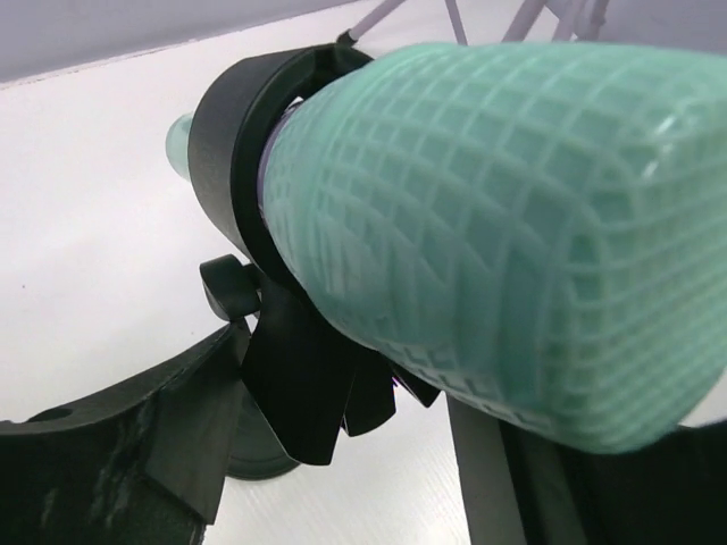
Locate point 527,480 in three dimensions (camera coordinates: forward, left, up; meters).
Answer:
(0.072, -0.026, -0.033)

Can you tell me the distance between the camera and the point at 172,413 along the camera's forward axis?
8.8 cm

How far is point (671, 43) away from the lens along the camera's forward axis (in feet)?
2.058

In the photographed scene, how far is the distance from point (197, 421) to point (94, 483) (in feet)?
0.125

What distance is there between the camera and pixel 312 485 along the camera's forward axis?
0.334 meters

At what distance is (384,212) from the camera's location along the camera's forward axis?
64 millimetres

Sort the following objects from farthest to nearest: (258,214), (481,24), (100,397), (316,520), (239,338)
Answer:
(481,24)
(316,520)
(239,338)
(258,214)
(100,397)

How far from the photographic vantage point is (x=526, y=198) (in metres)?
0.051

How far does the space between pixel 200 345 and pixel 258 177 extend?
0.049 meters

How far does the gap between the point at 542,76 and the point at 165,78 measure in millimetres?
508

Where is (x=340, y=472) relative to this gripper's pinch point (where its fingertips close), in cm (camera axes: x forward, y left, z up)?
(19.3, 1.4, -13.2)

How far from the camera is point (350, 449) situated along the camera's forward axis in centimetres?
35.1

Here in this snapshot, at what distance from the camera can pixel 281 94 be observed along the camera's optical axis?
0.329 ft

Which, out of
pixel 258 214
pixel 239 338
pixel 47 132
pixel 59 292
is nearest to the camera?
pixel 258 214

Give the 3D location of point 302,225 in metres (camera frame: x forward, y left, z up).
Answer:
(0.080, 0.012, 0.009)

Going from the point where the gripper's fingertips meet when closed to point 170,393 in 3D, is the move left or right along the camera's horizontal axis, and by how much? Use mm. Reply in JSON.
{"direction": "left", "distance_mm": 33}

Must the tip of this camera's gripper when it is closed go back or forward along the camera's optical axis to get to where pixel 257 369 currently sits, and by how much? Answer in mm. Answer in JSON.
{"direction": "back", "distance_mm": 20}

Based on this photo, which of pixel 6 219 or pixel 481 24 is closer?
pixel 6 219

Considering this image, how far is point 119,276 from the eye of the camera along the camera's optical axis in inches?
14.41

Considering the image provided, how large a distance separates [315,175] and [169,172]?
1.293 ft

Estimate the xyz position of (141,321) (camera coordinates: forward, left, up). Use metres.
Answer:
(0.354, 0.180, -0.035)

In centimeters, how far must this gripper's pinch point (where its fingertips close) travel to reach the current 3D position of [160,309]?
26.8

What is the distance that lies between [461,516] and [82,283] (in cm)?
35.6

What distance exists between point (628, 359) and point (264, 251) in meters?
0.083

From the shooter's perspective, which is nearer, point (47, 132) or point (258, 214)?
point (258, 214)

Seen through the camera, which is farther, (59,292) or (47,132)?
(47,132)

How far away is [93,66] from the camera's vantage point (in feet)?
1.479
